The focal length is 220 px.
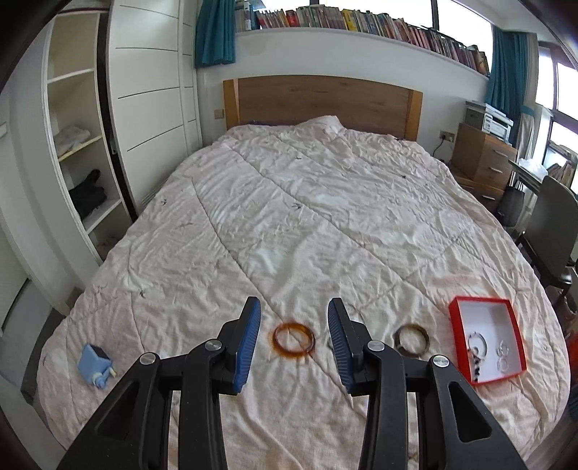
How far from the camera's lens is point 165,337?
353 mm

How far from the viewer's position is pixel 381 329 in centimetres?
37.9

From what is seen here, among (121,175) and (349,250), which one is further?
(121,175)

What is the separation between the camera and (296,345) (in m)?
0.362

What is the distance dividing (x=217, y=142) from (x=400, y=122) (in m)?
1.390

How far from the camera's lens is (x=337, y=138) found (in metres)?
1.165

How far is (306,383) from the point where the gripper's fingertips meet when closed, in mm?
261

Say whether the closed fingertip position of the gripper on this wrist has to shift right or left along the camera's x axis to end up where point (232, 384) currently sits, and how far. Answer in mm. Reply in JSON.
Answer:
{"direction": "left", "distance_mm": 21}

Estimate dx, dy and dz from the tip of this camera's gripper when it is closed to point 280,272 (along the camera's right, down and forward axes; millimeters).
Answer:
(-30, 25, 364)

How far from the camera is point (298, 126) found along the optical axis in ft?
4.095

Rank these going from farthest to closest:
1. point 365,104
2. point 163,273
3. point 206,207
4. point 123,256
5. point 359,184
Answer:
point 365,104
point 359,184
point 206,207
point 123,256
point 163,273

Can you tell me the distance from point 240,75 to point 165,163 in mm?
923

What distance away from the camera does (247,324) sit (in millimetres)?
94

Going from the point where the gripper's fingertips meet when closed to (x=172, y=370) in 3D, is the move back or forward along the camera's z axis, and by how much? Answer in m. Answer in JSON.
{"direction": "back", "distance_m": 0.067}

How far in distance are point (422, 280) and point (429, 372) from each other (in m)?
0.479

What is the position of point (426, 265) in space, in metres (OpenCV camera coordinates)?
(0.344, 0.051, 0.501)

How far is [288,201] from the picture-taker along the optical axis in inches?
28.47

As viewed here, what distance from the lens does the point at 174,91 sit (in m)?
1.078

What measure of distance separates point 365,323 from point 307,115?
5.228 ft

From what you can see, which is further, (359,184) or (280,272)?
(359,184)

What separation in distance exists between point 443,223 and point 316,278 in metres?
0.536

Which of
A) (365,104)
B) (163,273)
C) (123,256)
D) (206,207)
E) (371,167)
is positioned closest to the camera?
(163,273)

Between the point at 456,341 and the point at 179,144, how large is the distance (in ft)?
5.802

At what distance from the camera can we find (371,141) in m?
1.200

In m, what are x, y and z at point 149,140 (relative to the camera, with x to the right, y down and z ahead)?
(-0.834, -0.610, 0.977)

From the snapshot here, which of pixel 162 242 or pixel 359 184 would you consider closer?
pixel 162 242

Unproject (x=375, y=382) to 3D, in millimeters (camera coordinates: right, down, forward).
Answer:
(29, 47, 63)
